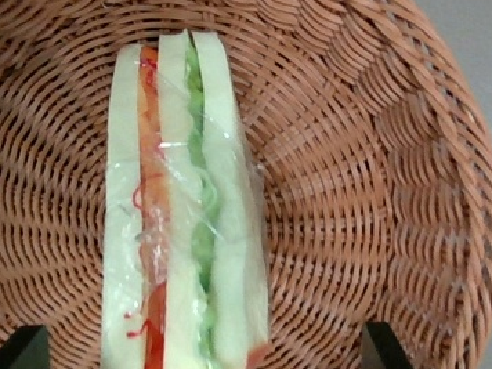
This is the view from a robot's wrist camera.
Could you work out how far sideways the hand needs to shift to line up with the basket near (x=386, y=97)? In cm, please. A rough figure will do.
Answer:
6 to the right
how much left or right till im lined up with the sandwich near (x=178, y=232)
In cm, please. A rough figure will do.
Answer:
2 to the left
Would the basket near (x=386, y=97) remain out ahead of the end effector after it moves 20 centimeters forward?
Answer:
no
